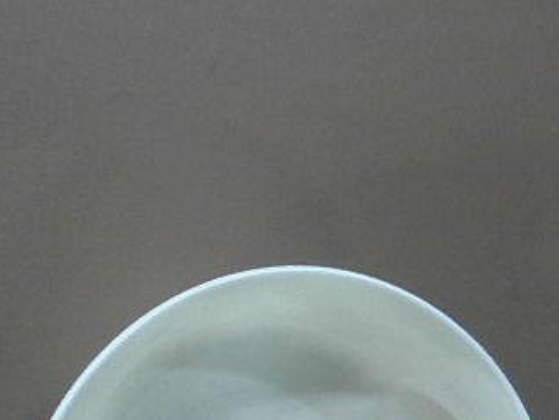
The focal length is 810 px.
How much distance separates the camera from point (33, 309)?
207 millimetres

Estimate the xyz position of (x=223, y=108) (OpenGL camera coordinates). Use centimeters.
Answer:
(-1.6, 2.9, -22.9)

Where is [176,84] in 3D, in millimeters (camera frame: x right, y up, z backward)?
(-29, 35, -226)

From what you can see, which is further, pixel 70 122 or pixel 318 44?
pixel 318 44

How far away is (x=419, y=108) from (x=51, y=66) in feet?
0.355

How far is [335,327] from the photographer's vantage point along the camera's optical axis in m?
0.210

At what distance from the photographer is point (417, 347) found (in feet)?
0.659

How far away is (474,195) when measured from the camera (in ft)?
0.811

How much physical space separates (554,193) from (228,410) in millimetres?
122

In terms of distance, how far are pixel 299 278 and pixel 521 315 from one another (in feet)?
0.315

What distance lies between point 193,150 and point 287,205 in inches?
1.22

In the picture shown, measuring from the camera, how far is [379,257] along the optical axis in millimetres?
236

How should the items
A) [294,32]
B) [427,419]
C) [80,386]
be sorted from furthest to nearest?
[294,32], [427,419], [80,386]

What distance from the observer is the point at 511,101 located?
25.6 centimetres

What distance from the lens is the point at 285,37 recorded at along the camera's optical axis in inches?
9.36

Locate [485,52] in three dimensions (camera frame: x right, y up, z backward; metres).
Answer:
(0.064, 0.049, -0.255)

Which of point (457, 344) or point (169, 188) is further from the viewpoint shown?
point (169, 188)

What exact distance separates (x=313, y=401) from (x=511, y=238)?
8.0cm

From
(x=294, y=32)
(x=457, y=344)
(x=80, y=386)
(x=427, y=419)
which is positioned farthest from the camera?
(x=294, y=32)

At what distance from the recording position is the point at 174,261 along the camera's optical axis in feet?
0.719

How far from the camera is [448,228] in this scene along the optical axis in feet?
0.799
